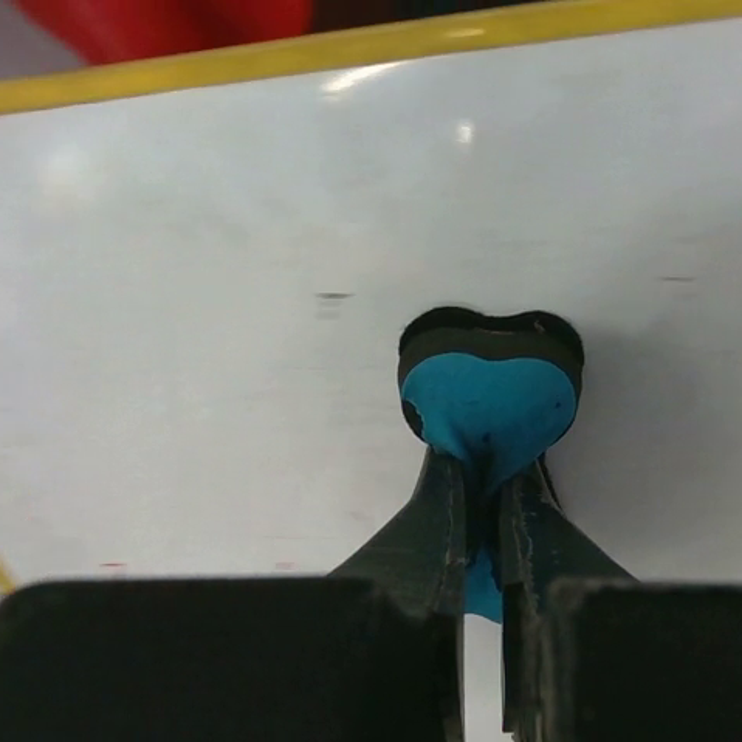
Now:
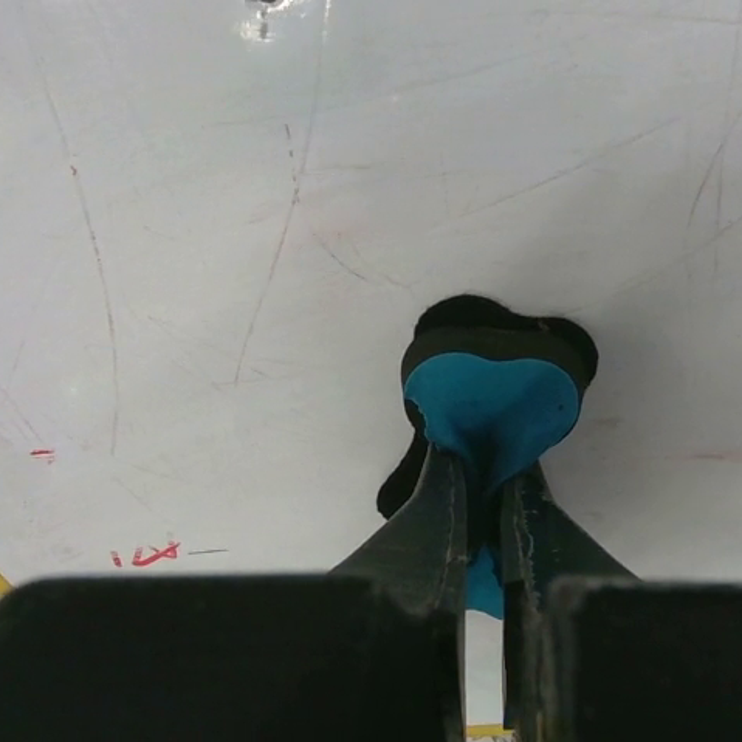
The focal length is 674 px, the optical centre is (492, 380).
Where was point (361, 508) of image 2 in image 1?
hidden
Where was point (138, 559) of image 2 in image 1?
hidden
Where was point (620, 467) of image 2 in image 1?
hidden
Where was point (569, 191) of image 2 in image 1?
hidden
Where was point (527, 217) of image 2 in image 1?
hidden
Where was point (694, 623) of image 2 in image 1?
on the gripper
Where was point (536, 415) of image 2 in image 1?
moved
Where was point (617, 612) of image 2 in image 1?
on the gripper
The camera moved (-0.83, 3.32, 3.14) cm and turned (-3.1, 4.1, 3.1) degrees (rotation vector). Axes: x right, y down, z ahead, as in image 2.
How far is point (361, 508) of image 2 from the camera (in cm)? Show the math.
Match in image 1: hidden, so can't triangulate
Estimated depth ~ 17.8 cm
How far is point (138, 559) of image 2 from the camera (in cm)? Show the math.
Match in image 1: hidden, so can't triangulate
Estimated depth ~ 18.9 cm
